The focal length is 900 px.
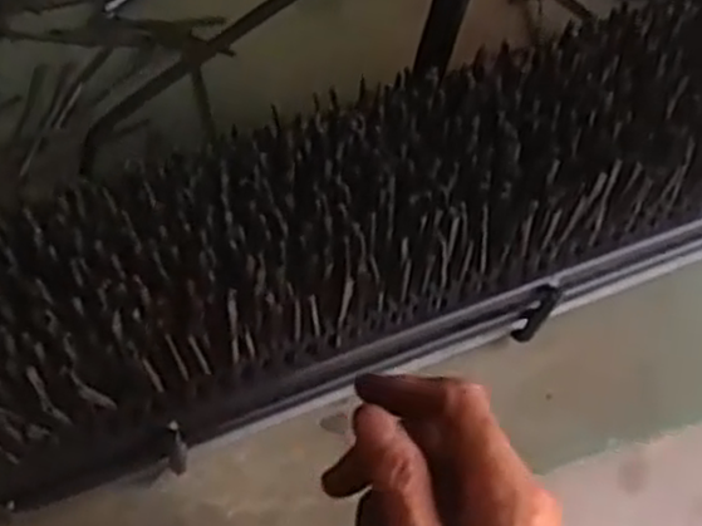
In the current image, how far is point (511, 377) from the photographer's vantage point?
552mm

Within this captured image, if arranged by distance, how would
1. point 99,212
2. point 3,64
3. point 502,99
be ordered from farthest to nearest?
point 3,64 > point 502,99 > point 99,212

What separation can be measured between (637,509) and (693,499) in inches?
2.83

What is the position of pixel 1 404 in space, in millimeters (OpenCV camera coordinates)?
(-162, 65, 409)

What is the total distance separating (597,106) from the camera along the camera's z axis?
1.602ft

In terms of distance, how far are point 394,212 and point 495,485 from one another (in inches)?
6.23

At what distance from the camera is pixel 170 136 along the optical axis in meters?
0.589

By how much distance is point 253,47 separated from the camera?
2.031 ft

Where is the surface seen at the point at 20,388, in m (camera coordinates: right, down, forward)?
(-0.154, 0.058, 0.410)

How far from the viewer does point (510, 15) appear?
0.664 m

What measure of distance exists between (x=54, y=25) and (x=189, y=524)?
0.360 meters

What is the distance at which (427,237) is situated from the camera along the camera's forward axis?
456 millimetres

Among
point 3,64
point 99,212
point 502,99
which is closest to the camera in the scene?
point 99,212

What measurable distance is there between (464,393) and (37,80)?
392 mm

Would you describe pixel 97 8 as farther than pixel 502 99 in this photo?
Yes

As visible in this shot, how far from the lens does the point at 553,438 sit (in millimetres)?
543

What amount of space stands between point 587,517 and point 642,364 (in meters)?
0.600

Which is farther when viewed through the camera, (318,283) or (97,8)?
(97,8)

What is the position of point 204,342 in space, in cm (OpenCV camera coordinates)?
(-7.2, 3.7, 43.2)

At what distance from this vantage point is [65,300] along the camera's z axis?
421 millimetres

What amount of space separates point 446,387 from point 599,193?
0.169m

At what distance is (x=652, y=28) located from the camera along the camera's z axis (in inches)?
20.48
